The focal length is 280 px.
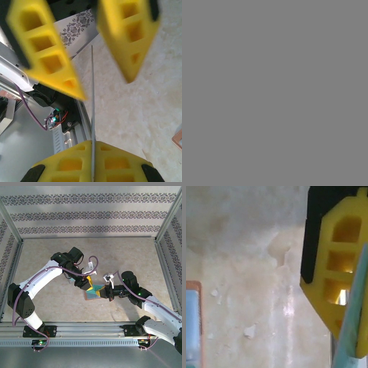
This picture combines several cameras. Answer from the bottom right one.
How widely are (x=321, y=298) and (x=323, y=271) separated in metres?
0.011

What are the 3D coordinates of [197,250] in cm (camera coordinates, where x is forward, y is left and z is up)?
(32.4, 8.7, 2.8)

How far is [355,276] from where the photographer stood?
0.330ft

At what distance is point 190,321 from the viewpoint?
286mm

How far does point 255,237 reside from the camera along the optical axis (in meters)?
0.355

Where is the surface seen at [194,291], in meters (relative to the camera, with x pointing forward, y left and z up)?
(0.299, 0.084, -0.016)

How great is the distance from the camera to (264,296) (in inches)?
13.03

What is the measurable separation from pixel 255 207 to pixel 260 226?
2.8 cm

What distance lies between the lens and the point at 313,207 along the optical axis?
0.108m

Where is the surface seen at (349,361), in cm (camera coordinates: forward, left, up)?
(10.4, -2.8, -3.3)

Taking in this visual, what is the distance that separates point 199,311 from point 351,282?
0.736 ft

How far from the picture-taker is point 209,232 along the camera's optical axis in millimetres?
337

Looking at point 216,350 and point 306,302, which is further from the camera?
point 306,302

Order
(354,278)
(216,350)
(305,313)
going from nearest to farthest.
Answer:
(354,278) → (216,350) → (305,313)

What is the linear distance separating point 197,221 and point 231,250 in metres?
0.050

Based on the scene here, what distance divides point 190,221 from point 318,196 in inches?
10.08

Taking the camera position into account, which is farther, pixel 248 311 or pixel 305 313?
pixel 305 313

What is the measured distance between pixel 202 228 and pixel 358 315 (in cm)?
26.8

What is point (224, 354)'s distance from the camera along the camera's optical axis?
0.961 ft

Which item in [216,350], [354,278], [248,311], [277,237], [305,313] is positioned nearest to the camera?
[354,278]

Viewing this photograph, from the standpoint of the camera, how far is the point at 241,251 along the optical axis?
13.48 inches

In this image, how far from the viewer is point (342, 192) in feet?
0.338

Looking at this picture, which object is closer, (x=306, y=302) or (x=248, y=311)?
(x=248, y=311)
